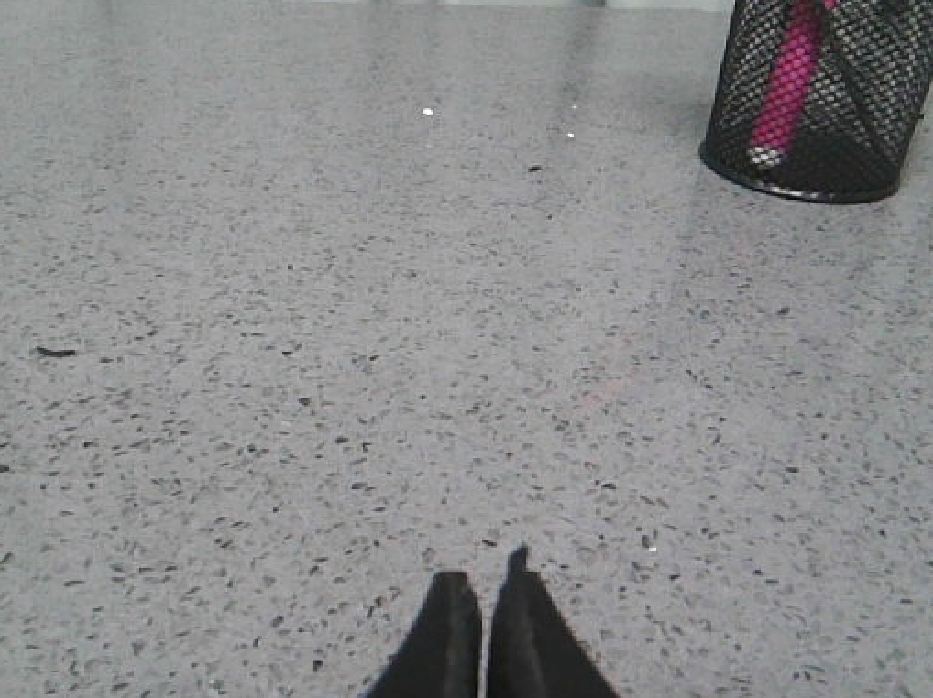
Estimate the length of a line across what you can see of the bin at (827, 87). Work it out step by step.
Actual span ≈ 7.3 cm
Edges: (724, 52), (924, 98)
Span in pixels = √((924 − 724)² + (98 − 52)²) = 205 px
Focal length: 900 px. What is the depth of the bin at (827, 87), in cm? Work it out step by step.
Distance from the camera = focal length × actual span ÷ span in pixels = 900 × 7.3 ÷ 205 = 32.0 cm
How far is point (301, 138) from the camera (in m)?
0.365
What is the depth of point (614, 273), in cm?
28.6
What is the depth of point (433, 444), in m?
0.211
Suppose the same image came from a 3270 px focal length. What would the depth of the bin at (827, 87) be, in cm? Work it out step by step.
Distance from the camera = focal length × actual span ÷ span in pixels = 3270 × 7.3 ÷ 205 = 116.4 cm
